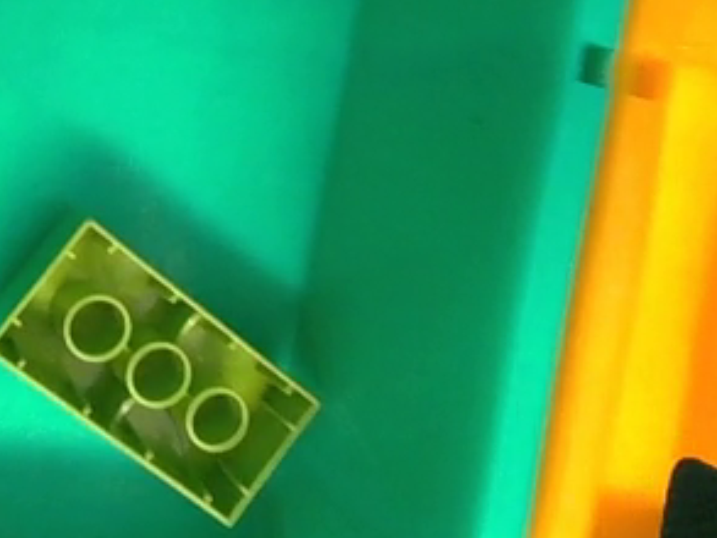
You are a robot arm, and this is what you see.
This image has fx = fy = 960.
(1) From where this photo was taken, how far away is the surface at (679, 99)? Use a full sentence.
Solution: As far as I can tell, the surface at (679, 99) is 0.264 m from the camera.
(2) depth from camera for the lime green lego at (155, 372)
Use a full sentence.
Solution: From where the picture was taken, the lime green lego at (155, 372) is about 0.192 m away.
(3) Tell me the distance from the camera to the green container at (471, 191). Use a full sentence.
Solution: From where the picture was taken, the green container at (471, 191) is about 0.172 m away.
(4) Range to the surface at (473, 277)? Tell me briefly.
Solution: The scene depth at the surface at (473, 277) is 0.168 m.
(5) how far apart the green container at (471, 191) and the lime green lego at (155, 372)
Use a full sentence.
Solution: The real-world distance between the green container at (471, 191) and the lime green lego at (155, 372) is approximately 0.073 m.
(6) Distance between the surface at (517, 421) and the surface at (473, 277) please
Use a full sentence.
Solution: A string stretched from the surface at (517, 421) to the surface at (473, 277) would measure 0.025 m.
